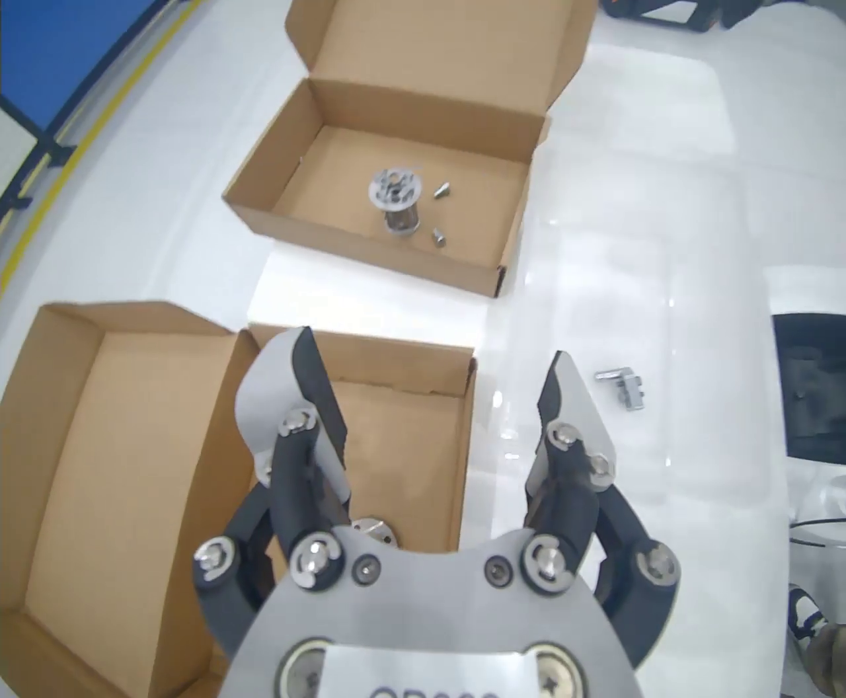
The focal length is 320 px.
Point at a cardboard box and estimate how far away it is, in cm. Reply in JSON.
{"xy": [447, 90], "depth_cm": 35.7}
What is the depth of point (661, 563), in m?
0.07
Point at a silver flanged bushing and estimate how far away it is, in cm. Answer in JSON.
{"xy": [394, 190], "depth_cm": 33.2}
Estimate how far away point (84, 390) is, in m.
0.30
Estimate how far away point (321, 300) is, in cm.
36.7
